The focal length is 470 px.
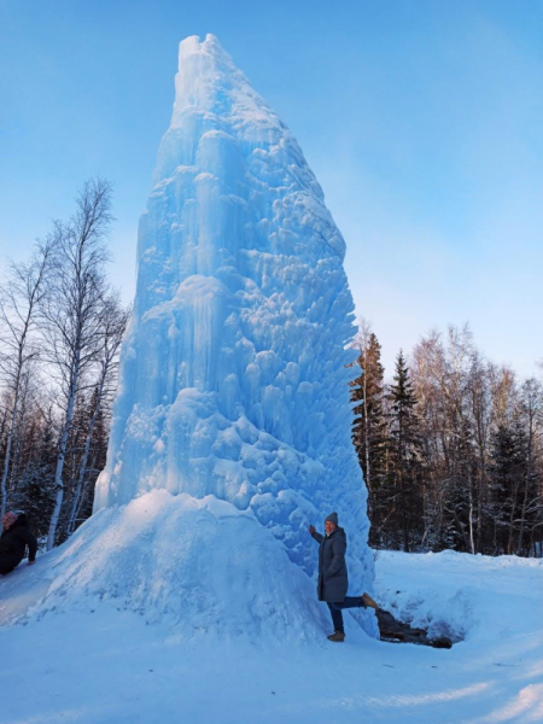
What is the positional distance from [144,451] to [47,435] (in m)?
14.0

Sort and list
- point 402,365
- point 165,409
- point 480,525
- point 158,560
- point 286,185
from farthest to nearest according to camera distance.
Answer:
point 402,365
point 480,525
point 286,185
point 165,409
point 158,560

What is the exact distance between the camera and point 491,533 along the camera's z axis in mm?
21469

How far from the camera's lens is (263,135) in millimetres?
6492

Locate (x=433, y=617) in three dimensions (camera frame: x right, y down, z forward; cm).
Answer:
(287, 451, 823)

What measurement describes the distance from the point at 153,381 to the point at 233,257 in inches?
71.1

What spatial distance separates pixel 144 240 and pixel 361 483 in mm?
4374

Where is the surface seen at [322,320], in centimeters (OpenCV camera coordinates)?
(67, -54, 610)

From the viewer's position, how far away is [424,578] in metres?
10.1

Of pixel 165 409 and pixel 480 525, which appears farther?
pixel 480 525

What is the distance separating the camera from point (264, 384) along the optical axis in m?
5.52

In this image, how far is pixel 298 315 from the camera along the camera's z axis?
5.86 meters

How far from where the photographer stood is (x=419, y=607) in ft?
29.2

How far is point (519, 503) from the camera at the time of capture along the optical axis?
67.6 feet

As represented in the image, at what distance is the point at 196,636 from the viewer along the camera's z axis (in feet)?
12.8

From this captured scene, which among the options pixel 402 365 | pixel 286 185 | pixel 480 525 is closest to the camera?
pixel 286 185

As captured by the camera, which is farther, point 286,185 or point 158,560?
point 286,185

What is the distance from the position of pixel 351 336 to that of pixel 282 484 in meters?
2.43

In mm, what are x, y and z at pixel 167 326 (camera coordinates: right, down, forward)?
(-1273, -434, 5688)

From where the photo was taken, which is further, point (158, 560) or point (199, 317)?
point (199, 317)

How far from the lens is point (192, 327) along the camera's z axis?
5.58 m

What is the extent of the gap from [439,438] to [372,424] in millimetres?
6433

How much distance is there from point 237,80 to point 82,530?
6.68m
